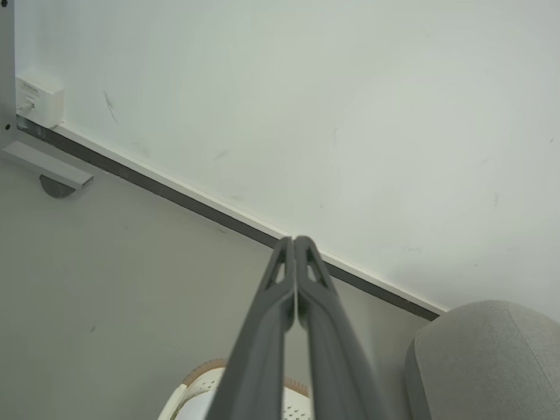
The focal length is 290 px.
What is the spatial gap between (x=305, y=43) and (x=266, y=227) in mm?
444

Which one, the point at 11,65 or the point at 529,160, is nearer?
the point at 11,65

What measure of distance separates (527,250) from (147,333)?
0.95 metres

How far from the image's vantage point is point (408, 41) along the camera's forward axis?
0.52 m

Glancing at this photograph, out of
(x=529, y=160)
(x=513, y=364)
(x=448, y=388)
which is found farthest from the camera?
(x=529, y=160)

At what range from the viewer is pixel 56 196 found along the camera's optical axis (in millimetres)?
611

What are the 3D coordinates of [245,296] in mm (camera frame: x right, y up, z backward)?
(-81, -206, -665)

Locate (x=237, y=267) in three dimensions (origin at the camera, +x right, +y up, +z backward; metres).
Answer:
(-0.108, -0.147, -0.722)

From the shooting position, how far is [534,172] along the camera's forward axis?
0.61 metres

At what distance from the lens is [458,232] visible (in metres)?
0.72

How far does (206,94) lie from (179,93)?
0.194 feet

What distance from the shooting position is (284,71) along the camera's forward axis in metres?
0.57

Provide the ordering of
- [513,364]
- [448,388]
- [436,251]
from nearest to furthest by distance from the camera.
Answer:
[513,364] < [448,388] < [436,251]

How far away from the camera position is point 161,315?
1.788 ft

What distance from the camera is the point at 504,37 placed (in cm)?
48.9

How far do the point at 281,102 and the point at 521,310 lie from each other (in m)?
0.65

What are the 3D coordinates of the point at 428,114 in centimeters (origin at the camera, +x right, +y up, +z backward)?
(30.7, 19.7, -57.8)

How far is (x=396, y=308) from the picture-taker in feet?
2.92

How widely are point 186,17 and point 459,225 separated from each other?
30.58 inches

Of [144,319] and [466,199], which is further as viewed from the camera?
[466,199]

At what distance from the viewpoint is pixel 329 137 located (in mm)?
630

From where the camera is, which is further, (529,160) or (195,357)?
(529,160)

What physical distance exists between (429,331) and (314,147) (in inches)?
19.73
